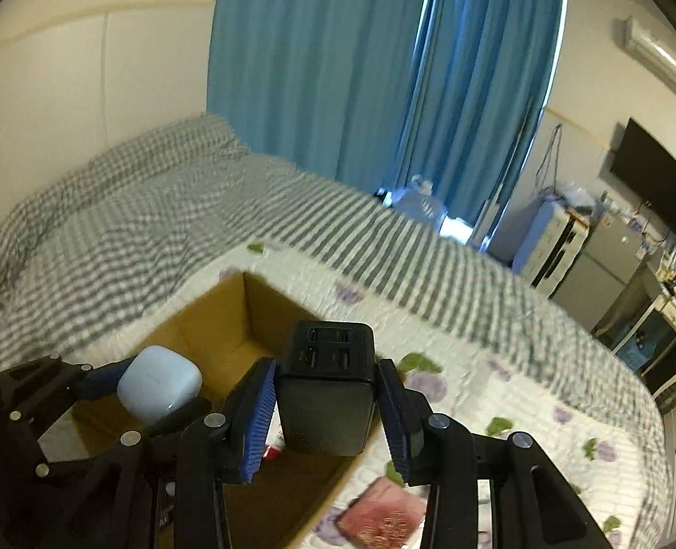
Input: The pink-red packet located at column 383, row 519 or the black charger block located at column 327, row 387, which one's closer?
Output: black charger block
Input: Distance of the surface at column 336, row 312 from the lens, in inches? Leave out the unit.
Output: 14.2
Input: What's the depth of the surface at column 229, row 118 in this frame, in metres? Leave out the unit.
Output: 0.895
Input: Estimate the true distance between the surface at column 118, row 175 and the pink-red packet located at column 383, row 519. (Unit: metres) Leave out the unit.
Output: 0.827
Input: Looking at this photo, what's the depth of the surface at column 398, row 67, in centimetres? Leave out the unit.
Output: 148.4
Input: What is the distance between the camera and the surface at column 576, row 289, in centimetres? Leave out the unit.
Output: 131.5
